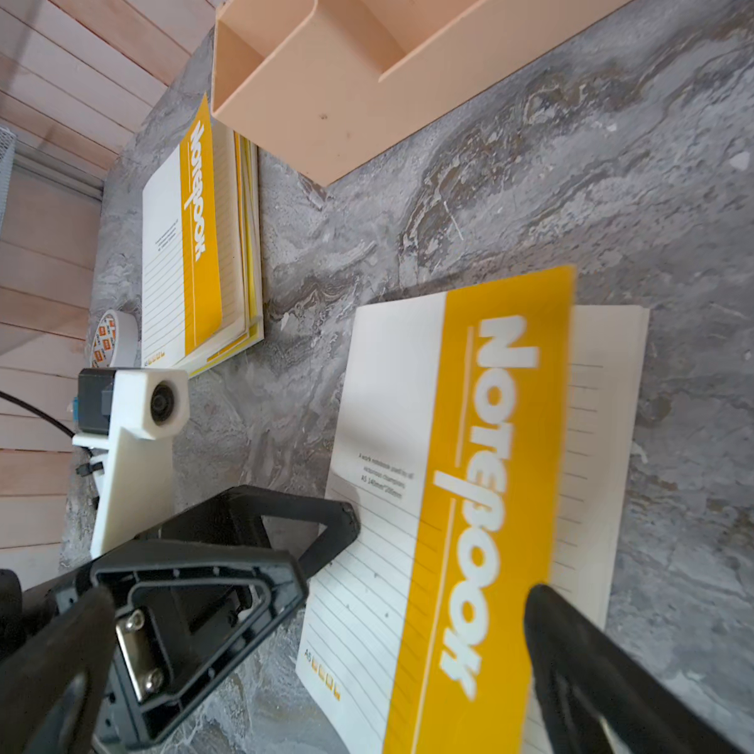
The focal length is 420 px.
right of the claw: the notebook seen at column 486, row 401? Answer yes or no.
Yes
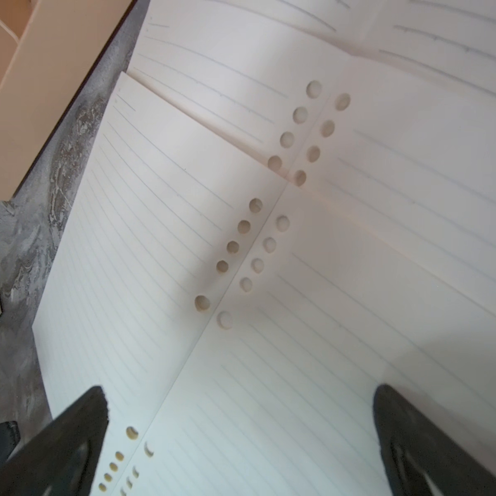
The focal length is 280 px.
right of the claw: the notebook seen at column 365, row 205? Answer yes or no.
Yes
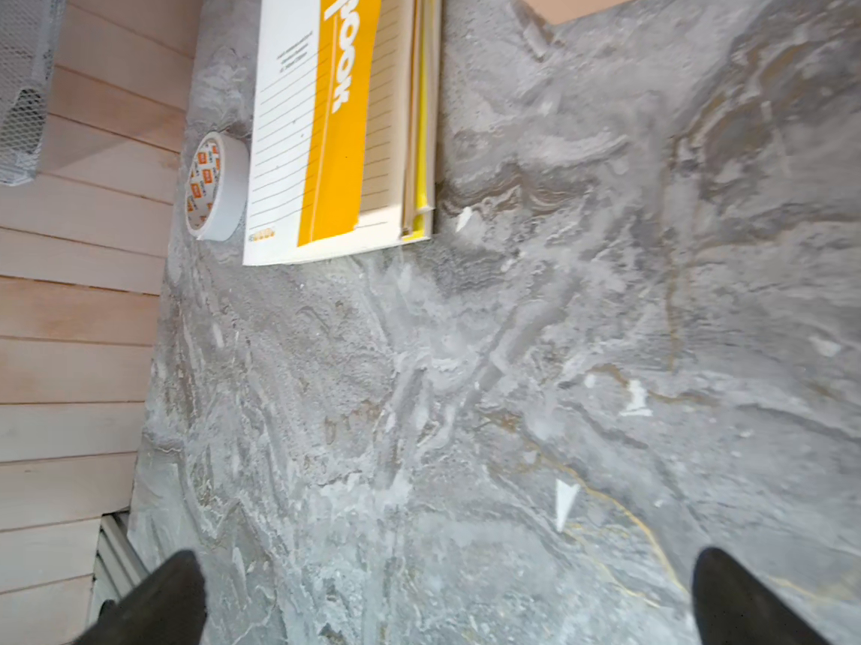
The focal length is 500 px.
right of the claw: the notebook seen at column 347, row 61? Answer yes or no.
No
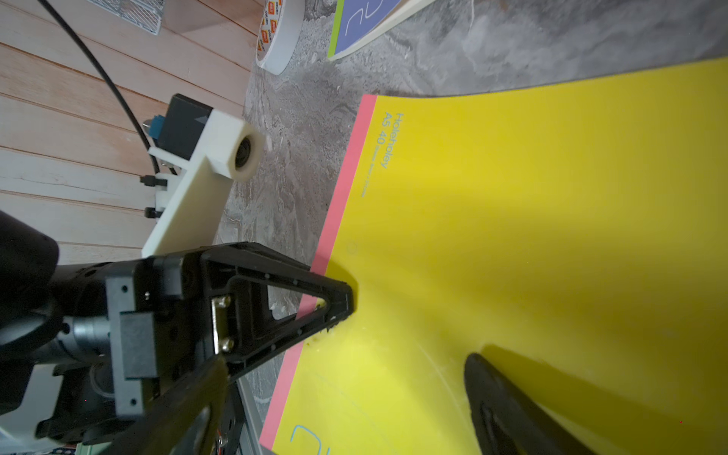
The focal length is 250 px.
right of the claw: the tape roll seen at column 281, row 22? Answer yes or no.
No
